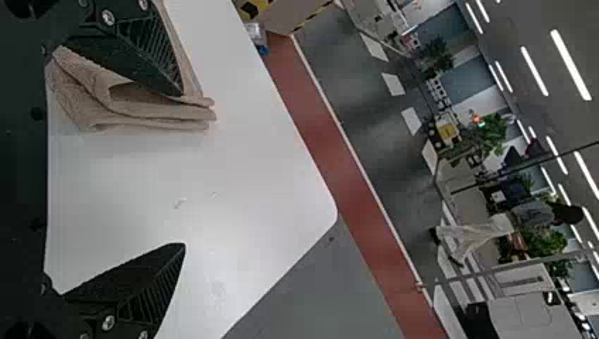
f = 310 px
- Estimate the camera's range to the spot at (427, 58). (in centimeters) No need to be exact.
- 1176 centimeters
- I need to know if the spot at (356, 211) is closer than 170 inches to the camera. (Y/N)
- Y
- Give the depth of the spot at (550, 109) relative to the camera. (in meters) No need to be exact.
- 7.12 meters
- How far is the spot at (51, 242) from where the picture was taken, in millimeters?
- 230 millimeters
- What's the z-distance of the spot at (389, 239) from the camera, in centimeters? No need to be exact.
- 309 centimeters
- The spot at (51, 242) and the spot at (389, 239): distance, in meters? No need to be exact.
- 3.12 meters
